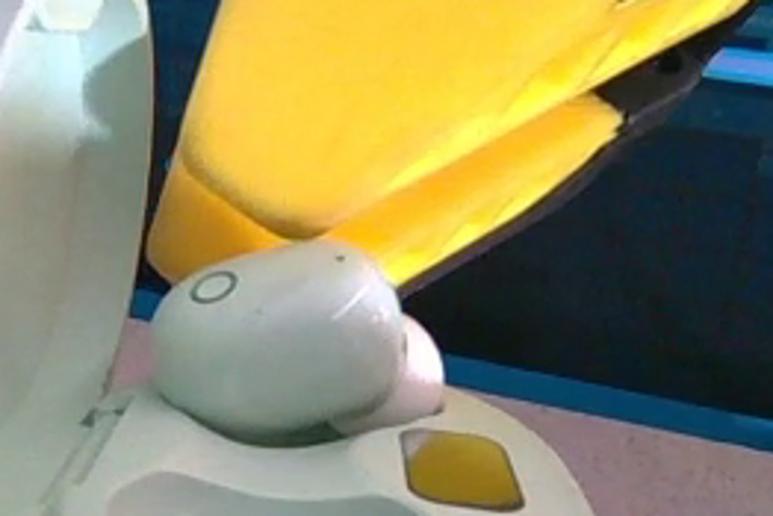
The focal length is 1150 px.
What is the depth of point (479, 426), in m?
0.090
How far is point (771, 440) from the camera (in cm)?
68.6
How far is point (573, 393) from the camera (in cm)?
72.3
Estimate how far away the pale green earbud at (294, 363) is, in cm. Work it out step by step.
True size ≈ 1.5 cm
Opposite edges: (278, 249), (304, 433)
Size in the image = √((304 - 278)² + (433 - 249)²) = 186 px
Depth = focal length · true size / size in the image = 1150 · 1.5 / 186 = 9.3 cm
